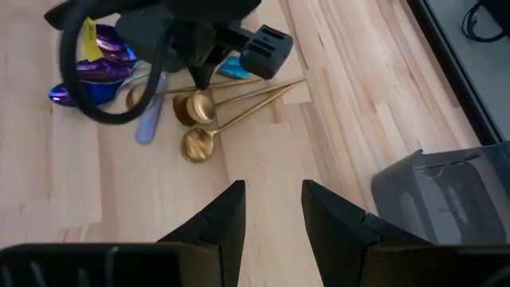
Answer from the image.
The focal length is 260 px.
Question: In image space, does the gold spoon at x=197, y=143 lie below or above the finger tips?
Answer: Above.

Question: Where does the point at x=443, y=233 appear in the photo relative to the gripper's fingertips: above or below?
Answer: Below.

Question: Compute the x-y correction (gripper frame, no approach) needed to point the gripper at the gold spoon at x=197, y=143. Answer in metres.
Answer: Left by 0.077 metres; down by 0.049 metres.

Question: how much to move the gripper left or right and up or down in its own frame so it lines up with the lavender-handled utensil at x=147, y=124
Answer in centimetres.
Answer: Left by 13.5 centimetres; down by 2.8 centimetres.

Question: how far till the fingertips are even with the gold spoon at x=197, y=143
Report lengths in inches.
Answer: 7.4 inches.

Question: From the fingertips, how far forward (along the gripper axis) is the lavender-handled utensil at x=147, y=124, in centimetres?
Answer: 19.5 centimetres.

